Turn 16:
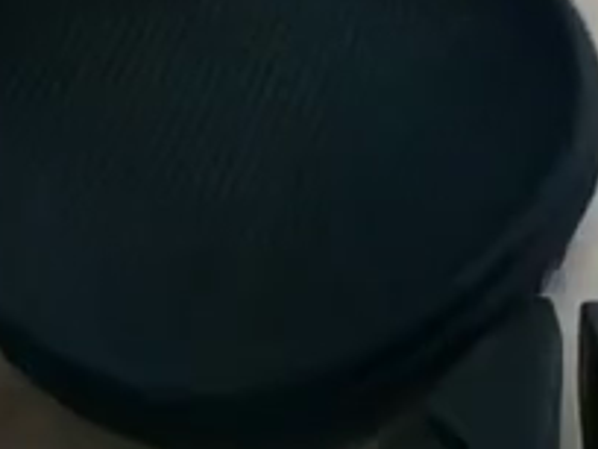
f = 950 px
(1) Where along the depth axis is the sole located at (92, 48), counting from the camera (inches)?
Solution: Approximately 4.8 inches
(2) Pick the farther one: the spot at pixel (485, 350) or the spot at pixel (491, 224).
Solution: The spot at pixel (491, 224)
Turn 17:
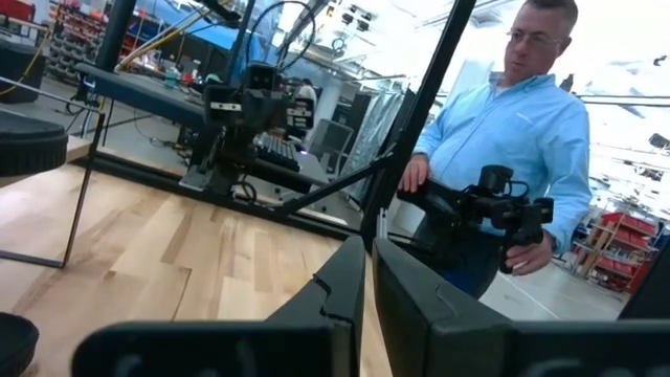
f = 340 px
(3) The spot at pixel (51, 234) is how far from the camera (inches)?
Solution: Approximately 15.9 inches
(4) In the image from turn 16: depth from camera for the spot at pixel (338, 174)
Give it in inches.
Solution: Approximately 4.5 inches
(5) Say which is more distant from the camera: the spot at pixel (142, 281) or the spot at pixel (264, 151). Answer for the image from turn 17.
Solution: The spot at pixel (264, 151)
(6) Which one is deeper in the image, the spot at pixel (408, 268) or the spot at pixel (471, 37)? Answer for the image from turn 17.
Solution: The spot at pixel (471, 37)
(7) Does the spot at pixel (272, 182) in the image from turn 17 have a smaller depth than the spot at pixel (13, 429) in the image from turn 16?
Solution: No
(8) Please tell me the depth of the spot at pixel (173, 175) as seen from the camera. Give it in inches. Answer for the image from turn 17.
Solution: Approximately 28.8 inches
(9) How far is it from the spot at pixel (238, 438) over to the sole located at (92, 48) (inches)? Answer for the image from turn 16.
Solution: Approximately 2.0 inches
